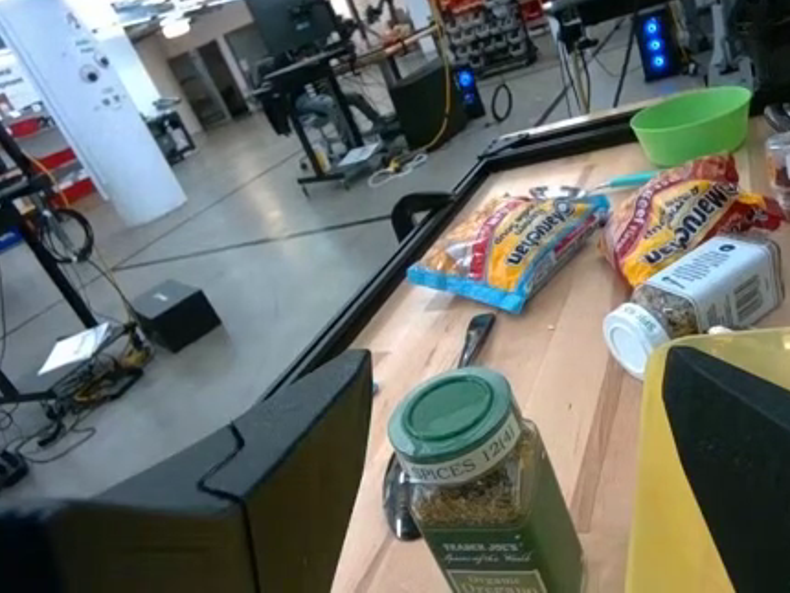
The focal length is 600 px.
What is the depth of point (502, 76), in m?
5.481
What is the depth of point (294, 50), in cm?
421.1
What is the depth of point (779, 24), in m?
0.602
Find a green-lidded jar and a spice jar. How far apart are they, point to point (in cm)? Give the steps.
Green-lidded jar: pixel (489, 511), depth: about 20.2 cm
Spice jar: pixel (719, 289), depth: about 32.6 cm
Offset across the image: about 14.9 cm
Depth offset = 32.6 - 20.2 = 12.4 cm
Total distance = sqrt(offset across the image^2 + depth offset^2) = sqrt(14.9^2 + 12.4^2) = 19.4 cm
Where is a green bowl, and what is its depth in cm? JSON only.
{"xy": [669, 134], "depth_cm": 57.8}
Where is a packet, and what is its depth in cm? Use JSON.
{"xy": [493, 259], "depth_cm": 47.0}
